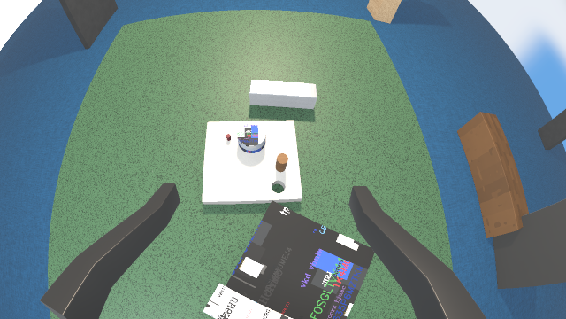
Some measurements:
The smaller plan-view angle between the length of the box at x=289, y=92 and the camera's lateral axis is 0°.
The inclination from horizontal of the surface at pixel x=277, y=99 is 89°.
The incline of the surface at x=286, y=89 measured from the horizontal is 0°.
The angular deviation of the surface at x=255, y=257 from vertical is 90°.
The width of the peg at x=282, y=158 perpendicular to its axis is 1.5 cm.
